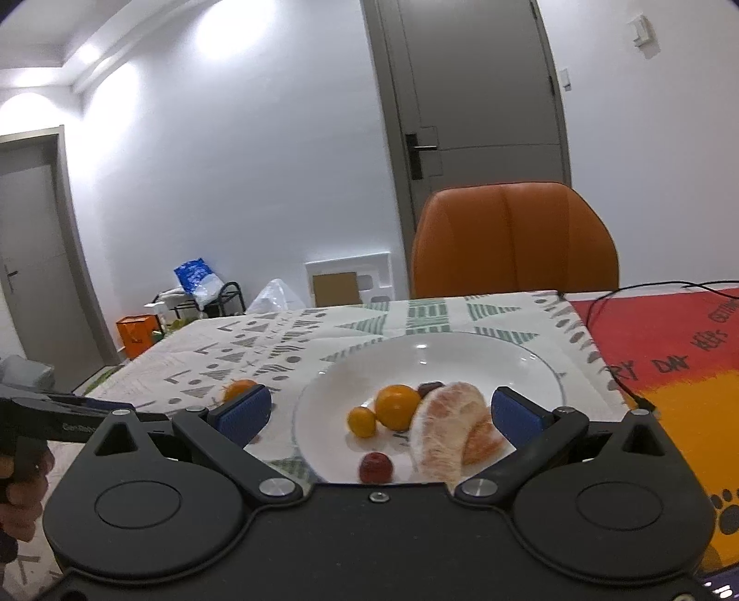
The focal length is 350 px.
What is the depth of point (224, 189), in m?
1.744
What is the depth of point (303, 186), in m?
1.674
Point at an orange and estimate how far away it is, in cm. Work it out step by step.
Location: (396, 403)
Edge pixels: (386, 427), (404, 385)
Size in pixels = √((404 − 386)² + (427 − 385)²) = 46 px
Real size ≈ 3.6 cm
Depth = focal length × real size ÷ size in pixels = 350 × 3.6 ÷ 46 = 27.4 cm
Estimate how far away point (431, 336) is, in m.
0.333
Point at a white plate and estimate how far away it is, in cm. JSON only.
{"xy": [486, 362], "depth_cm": 29.7}
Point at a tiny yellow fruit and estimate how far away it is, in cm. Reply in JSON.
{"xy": [360, 420], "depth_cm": 25.7}
